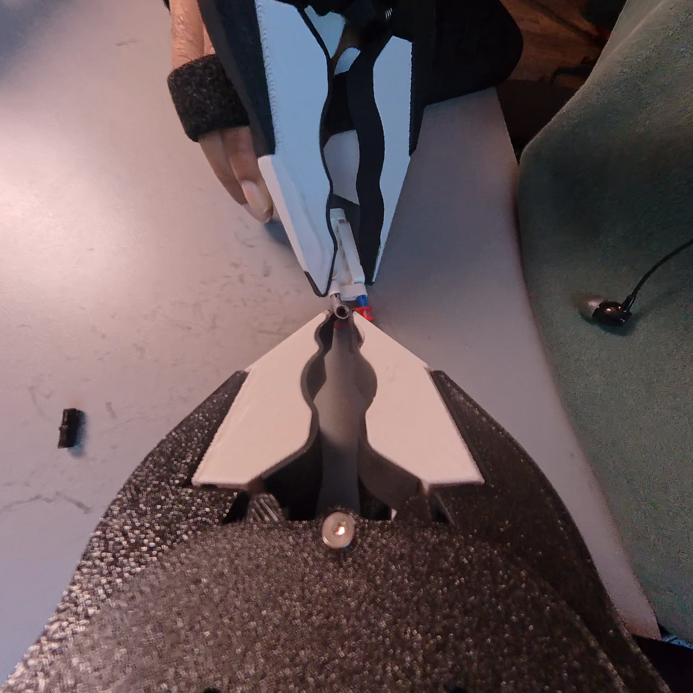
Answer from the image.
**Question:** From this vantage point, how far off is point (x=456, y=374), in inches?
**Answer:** Depth: 6.6 inches.

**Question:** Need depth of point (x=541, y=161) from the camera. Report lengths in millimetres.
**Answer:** Approximately 188 millimetres.

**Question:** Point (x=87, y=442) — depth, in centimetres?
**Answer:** 12.4 centimetres from the camera.

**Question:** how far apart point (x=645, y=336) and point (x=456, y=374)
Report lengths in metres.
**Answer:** My estimate is 0.089 metres.

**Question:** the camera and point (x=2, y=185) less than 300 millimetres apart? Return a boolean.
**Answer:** True

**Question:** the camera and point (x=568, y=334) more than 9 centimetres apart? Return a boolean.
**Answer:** True

